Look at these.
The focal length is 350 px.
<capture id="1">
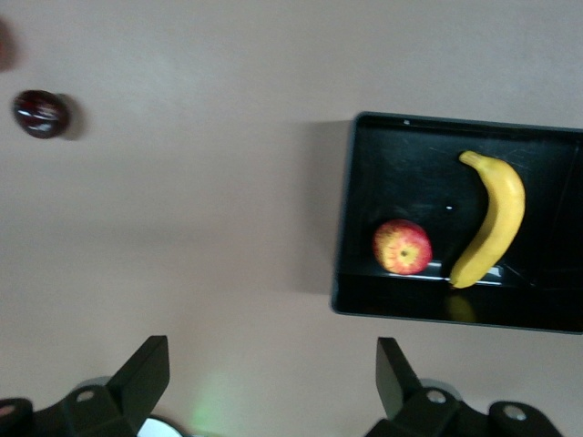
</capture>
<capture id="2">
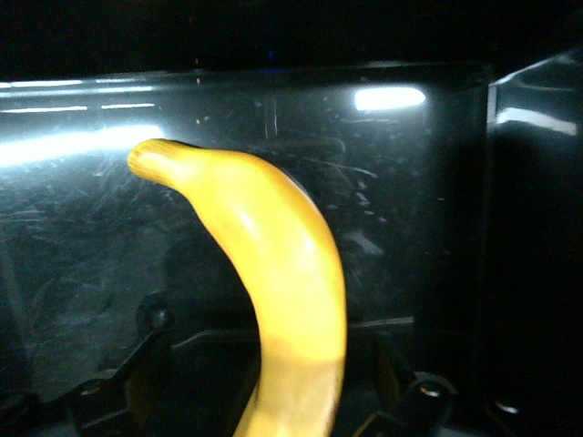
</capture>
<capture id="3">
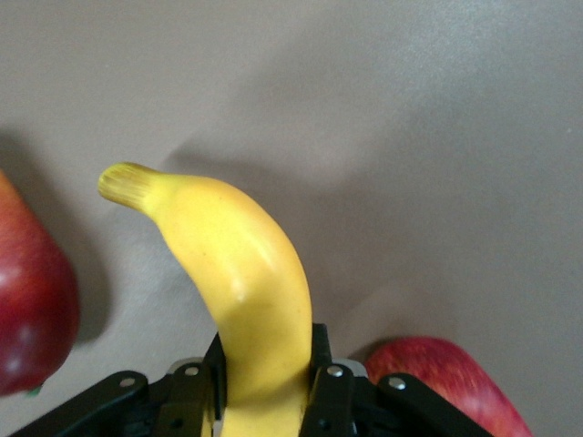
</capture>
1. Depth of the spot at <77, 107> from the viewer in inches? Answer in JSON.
{"result_in": 7.2}
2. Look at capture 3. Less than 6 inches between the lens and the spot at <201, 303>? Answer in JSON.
{"result": false}
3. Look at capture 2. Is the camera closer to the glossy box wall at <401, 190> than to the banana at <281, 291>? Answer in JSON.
{"result": false}
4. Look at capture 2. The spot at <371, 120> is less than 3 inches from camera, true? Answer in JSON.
{"result": false}
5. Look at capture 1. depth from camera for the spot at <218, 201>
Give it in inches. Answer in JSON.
{"result_in": 19.9}
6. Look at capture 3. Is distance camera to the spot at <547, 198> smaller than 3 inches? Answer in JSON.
{"result": false}
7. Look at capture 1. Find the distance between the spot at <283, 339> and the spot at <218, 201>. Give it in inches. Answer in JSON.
{"result_in": 9.7}
